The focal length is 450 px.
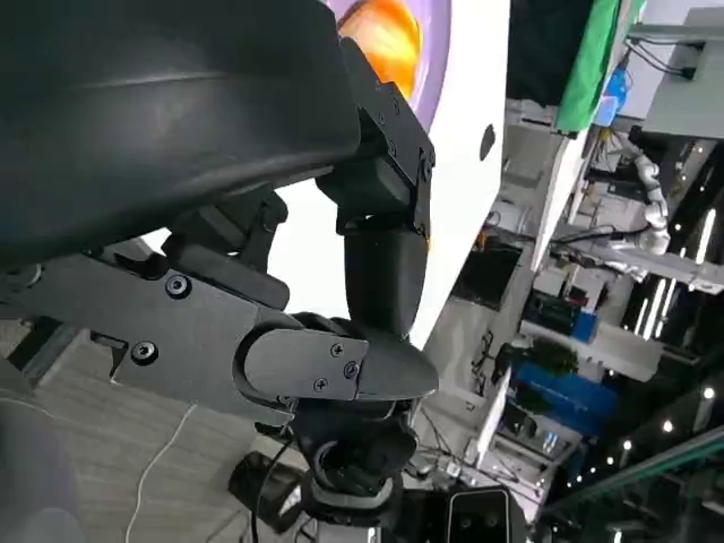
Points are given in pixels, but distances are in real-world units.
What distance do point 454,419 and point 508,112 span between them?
2668mm

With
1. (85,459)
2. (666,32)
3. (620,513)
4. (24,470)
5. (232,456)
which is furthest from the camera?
(620,513)

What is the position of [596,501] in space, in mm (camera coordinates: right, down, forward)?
(2254, 2263, 4340)

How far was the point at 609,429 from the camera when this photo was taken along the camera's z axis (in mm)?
4481

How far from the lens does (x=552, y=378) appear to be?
4770 millimetres

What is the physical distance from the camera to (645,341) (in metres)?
4.444

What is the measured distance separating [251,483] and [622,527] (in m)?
4.147

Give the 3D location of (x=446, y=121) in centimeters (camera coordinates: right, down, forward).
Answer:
(9.3, -18.0, 52.7)

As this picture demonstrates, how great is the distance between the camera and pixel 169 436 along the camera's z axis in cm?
134.0

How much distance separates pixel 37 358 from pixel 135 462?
52.3 centimetres

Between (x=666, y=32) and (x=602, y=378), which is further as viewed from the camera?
(x=602, y=378)

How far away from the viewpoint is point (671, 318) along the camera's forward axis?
172.08 inches

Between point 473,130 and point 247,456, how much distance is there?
1568 millimetres

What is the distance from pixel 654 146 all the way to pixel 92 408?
3147 millimetres

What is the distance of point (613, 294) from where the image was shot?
4616 millimetres

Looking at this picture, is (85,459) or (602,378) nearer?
(85,459)

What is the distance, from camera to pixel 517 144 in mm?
3105

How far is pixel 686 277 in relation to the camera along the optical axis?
2600 millimetres

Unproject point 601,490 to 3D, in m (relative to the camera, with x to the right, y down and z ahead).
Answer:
(2.253, 2.108, 4.256)

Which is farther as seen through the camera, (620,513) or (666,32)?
(620,513)

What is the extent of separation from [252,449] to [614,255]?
2.329m

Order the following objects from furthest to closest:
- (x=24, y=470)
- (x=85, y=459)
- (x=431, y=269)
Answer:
1. (x=85, y=459)
2. (x=431, y=269)
3. (x=24, y=470)

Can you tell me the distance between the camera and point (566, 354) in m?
4.717
